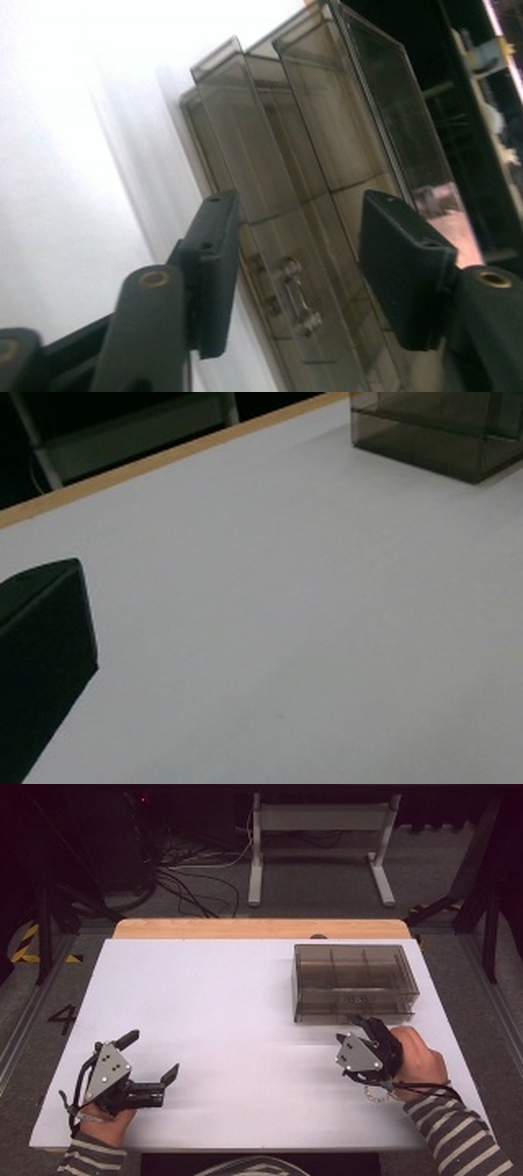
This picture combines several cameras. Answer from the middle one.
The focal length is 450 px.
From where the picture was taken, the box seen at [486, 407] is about 0.30 m away.
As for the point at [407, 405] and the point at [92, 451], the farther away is the point at [92, 451].
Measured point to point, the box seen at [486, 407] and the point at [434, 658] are 0.19 m apart.
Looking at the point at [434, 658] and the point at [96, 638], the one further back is the point at [96, 638].
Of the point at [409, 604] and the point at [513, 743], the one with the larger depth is the point at [409, 604].
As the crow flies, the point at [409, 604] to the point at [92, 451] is 1.40 m.
